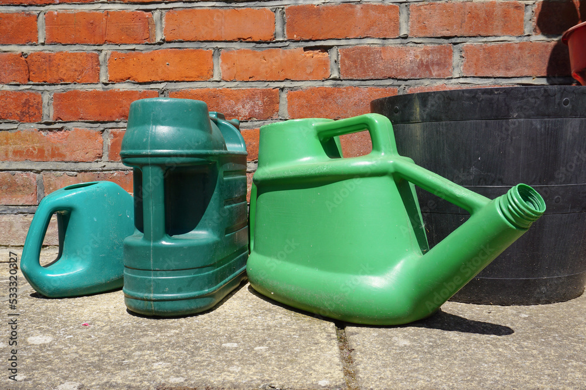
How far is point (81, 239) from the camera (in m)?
1.06
